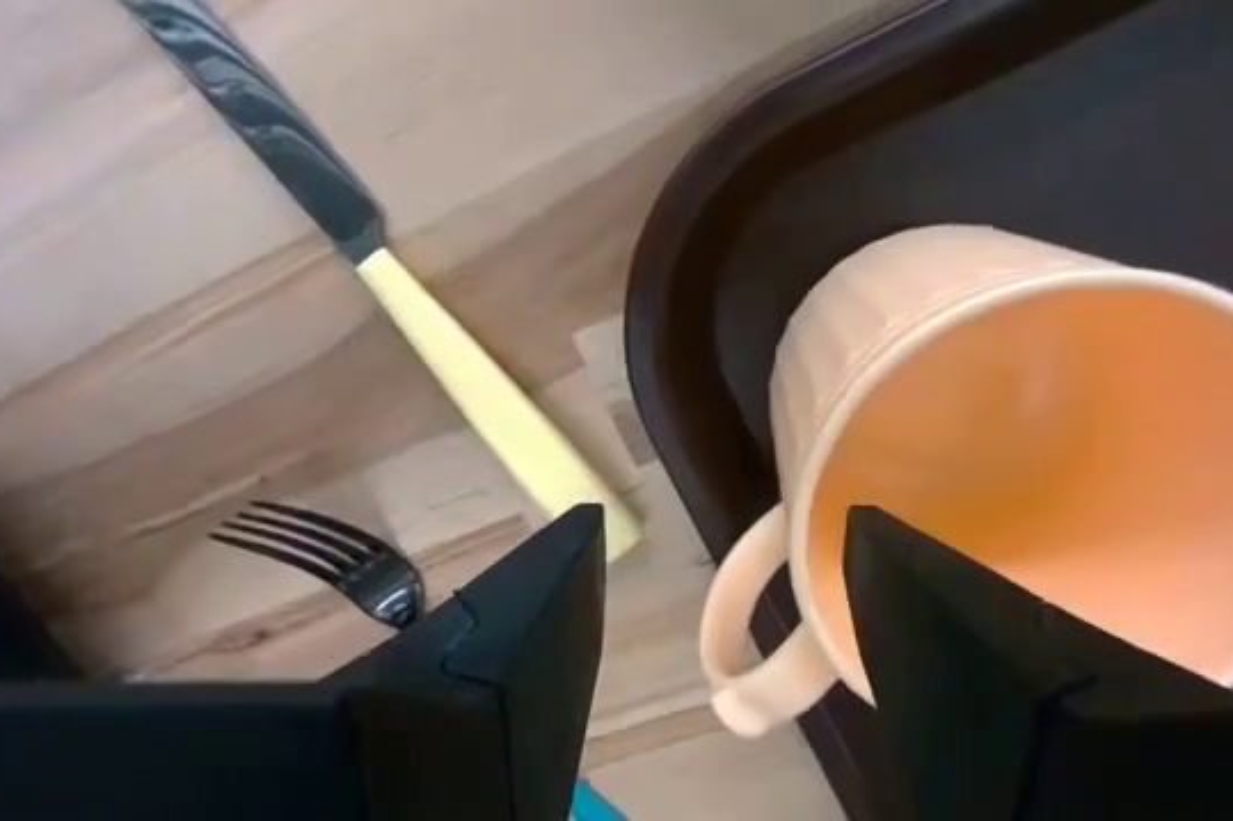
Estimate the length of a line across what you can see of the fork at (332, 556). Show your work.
True size ≈ 6.4 cm
Edges: (240, 511), (421, 600)
Apparent size = √((421 - 240)² + (600 - 511)²) = 202 px
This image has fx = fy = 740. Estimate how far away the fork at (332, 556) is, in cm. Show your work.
Distance from the camera = focal length · true size / apparent size = 740 · 6.4 / 202 = 23.4 cm
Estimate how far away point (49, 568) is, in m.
0.25
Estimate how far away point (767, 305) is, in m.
0.20
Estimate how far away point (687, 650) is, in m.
0.24
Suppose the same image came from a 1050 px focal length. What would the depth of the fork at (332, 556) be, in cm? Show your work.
Distance from the camera = focal length · true size / apparent size = 1050 · 6.4 / 202 = 33.3 cm
